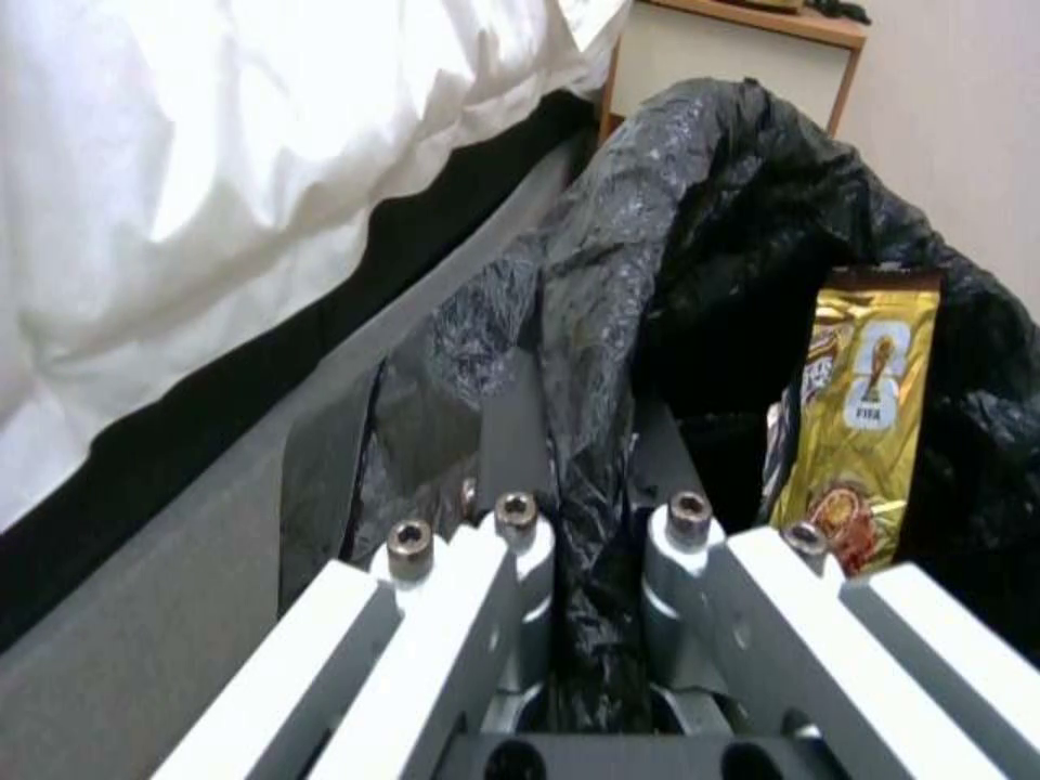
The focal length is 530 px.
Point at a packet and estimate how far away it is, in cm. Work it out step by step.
Pixel: (861, 399)
Edges: (798, 403), (918, 429)
Size in the image = √((918 - 798)² + (429 - 403)²) = 123 px
Real size ≈ 4.5 cm
Depth = focal length × real size / size in the image = 530 × 4.5 / 123 = 19.4 cm
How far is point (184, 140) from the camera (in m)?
0.27
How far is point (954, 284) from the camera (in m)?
0.18
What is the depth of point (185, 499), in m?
0.41
